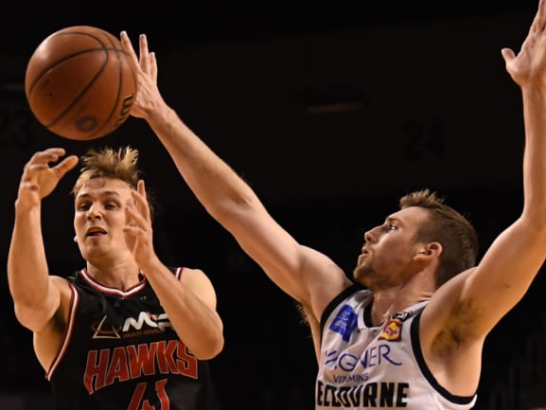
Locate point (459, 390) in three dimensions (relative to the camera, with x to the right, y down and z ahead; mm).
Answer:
(584, 581, 6754)

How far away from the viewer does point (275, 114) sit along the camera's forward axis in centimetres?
2695

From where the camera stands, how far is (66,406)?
806 cm

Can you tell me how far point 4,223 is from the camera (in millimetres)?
25934

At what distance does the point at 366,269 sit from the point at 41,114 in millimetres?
1258

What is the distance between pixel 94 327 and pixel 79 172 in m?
16.2

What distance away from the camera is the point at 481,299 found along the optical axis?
21.9 ft

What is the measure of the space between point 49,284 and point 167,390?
0.60m

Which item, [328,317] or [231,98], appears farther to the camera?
[231,98]

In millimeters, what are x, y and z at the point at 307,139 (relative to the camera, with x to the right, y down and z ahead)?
(425, -814, 26866)

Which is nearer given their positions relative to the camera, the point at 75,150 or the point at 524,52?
the point at 524,52

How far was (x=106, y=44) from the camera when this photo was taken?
764 cm

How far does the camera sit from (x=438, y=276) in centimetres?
745

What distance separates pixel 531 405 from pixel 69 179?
7.06 metres

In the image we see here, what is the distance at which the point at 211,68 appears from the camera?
27.5 m

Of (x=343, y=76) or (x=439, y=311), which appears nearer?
(x=439, y=311)

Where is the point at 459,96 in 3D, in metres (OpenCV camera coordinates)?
(2.20, -1.28, 25.39)

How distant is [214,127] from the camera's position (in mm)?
27363

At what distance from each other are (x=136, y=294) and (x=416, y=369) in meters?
2.04

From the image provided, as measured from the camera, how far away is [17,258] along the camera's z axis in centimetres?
739

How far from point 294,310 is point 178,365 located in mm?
18026
